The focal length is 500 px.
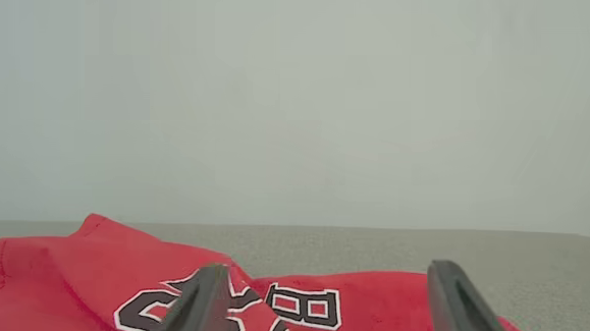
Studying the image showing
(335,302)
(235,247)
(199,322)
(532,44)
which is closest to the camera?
(199,322)

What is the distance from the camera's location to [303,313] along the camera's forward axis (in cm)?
30.5

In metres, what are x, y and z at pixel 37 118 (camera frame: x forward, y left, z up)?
(0.699, 0.328, 0.056)

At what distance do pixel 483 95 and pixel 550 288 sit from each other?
1.039 ft

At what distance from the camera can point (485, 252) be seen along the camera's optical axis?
18.47 inches

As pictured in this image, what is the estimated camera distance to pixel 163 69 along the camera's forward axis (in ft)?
2.201

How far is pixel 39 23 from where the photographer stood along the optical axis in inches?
26.29

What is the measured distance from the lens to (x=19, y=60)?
681mm

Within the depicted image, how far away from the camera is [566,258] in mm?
469

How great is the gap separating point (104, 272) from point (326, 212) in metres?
0.387

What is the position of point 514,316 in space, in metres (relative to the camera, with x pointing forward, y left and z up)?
(0.354, -0.167, -0.112)

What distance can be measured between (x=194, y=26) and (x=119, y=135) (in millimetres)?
171

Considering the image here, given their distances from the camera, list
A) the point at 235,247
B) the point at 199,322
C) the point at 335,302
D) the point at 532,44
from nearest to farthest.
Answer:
1. the point at 199,322
2. the point at 335,302
3. the point at 235,247
4. the point at 532,44

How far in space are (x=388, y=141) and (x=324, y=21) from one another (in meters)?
0.165

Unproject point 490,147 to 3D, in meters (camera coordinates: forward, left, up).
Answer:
(0.664, -0.262, 0.026)

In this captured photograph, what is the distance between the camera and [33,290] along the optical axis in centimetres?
35.4

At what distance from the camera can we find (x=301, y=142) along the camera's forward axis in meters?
0.682

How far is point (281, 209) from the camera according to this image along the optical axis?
27.86 inches

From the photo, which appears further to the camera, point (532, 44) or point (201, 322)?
point (532, 44)

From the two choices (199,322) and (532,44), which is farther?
(532,44)

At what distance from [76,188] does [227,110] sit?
0.784 ft

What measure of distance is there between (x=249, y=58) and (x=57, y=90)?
24.5 centimetres

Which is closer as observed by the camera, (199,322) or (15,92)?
(199,322)
